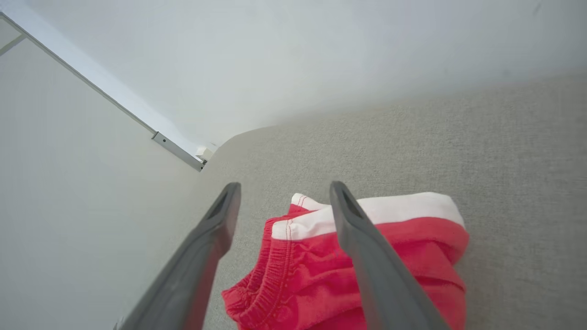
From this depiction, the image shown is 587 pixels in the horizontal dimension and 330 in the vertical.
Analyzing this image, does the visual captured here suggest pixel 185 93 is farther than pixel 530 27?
Yes

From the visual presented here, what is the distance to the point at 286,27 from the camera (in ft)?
1.23

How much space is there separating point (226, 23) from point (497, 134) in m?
0.44

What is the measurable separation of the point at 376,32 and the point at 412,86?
110 mm

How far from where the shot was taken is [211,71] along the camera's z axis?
0.53 m

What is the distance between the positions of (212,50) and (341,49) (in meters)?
0.28

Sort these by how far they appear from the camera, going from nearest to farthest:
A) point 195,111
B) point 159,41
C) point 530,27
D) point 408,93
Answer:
point 530,27, point 408,93, point 159,41, point 195,111

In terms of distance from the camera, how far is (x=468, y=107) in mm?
235

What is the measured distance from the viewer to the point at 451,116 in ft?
0.78

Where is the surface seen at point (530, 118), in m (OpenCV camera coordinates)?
(0.215, -0.042, 0.195)

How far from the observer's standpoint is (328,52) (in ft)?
1.26

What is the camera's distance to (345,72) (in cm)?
40.3

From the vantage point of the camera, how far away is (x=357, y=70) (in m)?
0.39

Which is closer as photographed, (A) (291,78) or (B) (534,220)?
(B) (534,220)

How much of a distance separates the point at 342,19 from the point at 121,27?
0.53 meters

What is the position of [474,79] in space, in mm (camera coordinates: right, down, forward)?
(273, -129, 331)

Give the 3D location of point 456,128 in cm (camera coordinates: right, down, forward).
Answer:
(16.5, -3.7, 22.4)

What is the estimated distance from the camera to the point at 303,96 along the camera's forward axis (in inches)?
19.07

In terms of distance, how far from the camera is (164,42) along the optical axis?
0.51 m

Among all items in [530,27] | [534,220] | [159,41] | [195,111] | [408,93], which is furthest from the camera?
[195,111]

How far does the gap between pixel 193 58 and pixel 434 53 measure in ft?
1.59

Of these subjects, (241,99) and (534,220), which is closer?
(534,220)

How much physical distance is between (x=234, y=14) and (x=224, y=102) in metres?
0.24
